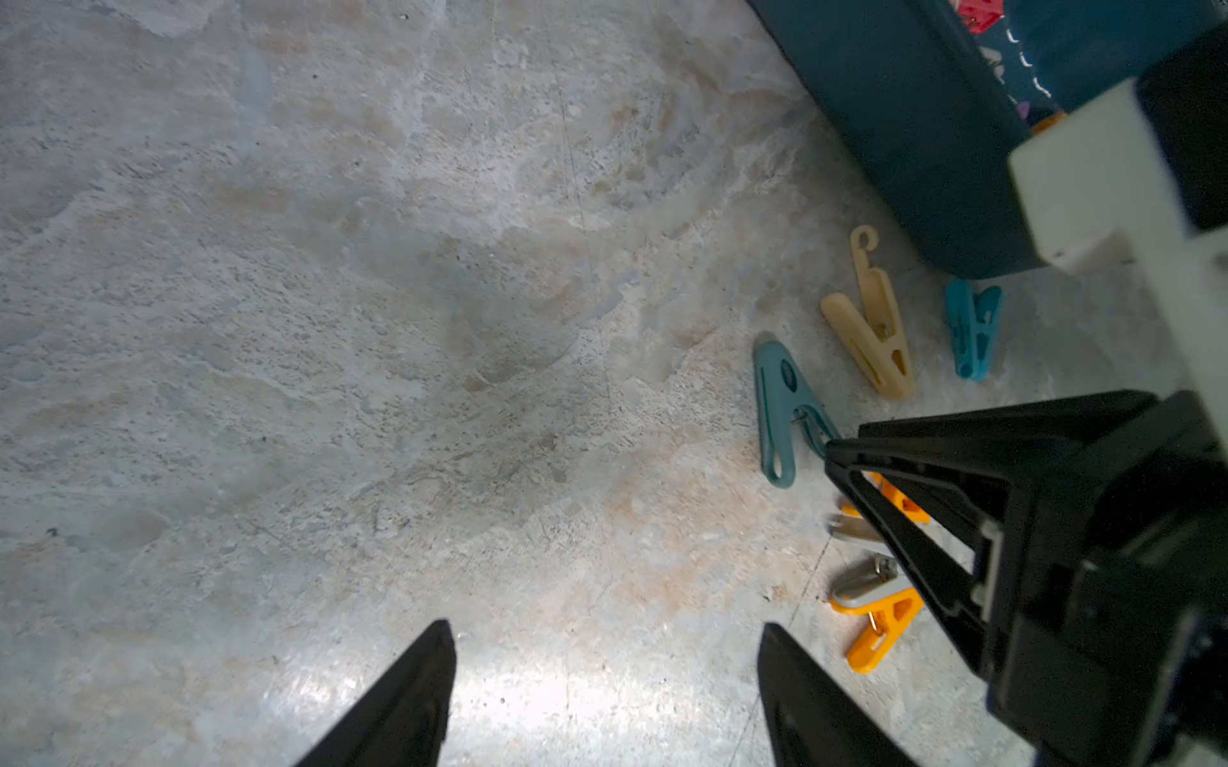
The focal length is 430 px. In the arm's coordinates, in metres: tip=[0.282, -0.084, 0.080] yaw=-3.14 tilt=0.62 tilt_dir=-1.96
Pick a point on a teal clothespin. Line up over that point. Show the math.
Teal clothespin: at (784, 419)
Going straight down, the gripper lands at: (556, 550)
Offset right in the image ≈ 0.097 m
Offset up in the image ≈ 0.047 m
Image right, in the arm's axes = (cos(yaw), sin(yaw)) = (cos(-3.14), sin(-3.14)) = (-1.000, -0.002)
Image up, in the arm's axes = (-sin(yaw), cos(yaw)) = (0.002, -1.000)
Move = offset right * image right + offset up * image up = 0.097 * (-1.000, -0.002) + 0.047 * (0.002, -1.000) = (-0.097, -0.047) m
Goal = tip + move = (0.282, -0.084) + (-0.097, -0.047) = (0.185, -0.131) m
Length of the move = sqrt((-0.097)^2 + (-0.047)^2) = 0.108 m
Lined up before moving (within 0.02 m)? 0.108 >= 0.02, so no
